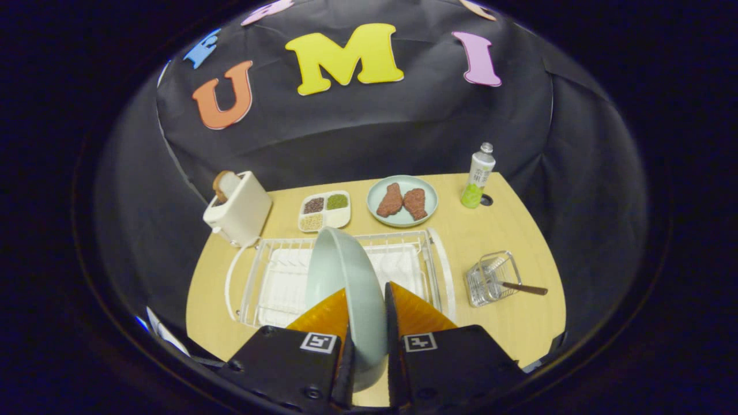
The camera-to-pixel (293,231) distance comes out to 52.0 centimeters.
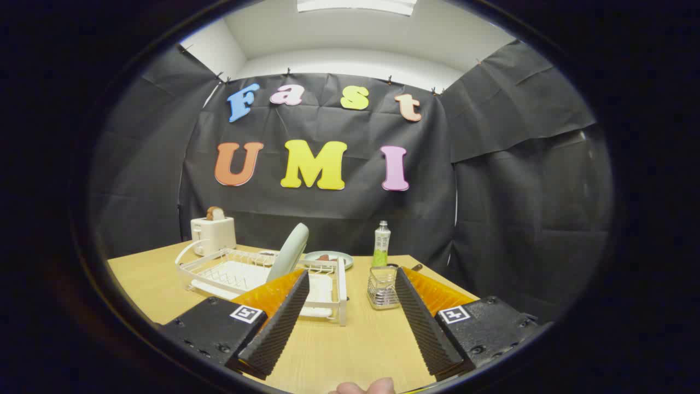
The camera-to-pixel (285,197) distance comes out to 88.4 centimeters.
